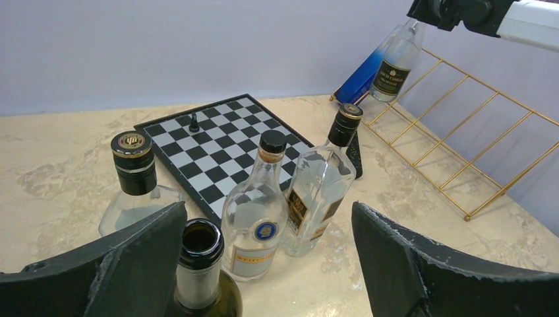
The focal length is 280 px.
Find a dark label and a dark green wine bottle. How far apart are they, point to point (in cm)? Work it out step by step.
Dark label: at (391, 75), depth ≈ 69.1 cm
Dark green wine bottle: at (206, 296), depth ≈ 18.7 cm
Gap across the image ≈ 43.4 cm
Depth gap = 69.1 - 18.7 = 50.4 cm
Total distance = √(gap across the image² + depth gap²) = √(43.4² + 50.4²) = 66.5 cm
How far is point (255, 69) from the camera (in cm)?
77.7
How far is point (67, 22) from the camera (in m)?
0.542
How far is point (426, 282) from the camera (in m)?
0.081
